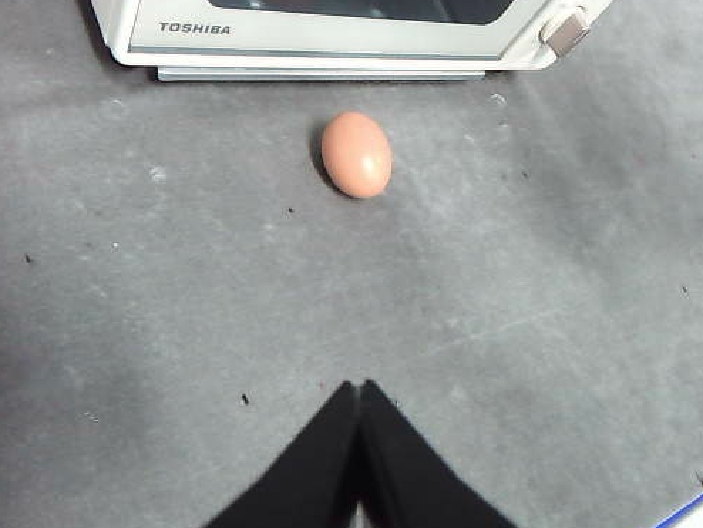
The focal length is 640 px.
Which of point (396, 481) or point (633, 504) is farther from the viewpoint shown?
point (633, 504)

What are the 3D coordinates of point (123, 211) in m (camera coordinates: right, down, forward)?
(-0.121, -0.028, 0.346)

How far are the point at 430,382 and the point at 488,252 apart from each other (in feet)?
0.389

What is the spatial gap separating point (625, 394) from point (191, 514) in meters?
0.304

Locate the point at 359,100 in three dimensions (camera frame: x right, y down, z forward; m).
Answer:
(0.006, -0.120, 0.470)

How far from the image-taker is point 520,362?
42.1 centimetres

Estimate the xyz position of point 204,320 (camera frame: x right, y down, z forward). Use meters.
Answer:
(-0.076, 0.030, 0.338)

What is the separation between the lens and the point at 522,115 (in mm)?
553

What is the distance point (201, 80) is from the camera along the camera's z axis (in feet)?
1.349

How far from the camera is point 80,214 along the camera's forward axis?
1.099ft

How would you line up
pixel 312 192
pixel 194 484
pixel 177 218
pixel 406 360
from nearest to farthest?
pixel 194 484 < pixel 177 218 < pixel 406 360 < pixel 312 192

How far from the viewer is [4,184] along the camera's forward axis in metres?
0.325

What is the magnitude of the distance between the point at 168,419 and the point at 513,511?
19.7 cm

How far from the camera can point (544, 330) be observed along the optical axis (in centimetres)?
44.4

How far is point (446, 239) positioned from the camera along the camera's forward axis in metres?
0.443

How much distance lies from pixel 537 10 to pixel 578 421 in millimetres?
293

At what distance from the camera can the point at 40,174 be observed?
1.100 feet

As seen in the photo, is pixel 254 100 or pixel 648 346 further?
pixel 648 346

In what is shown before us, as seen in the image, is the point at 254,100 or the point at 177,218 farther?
the point at 254,100

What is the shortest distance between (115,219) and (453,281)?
0.698 feet

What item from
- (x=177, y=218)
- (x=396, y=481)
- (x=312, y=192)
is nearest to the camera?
(x=396, y=481)

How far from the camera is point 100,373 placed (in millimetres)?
304

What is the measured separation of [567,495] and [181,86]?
1.121ft
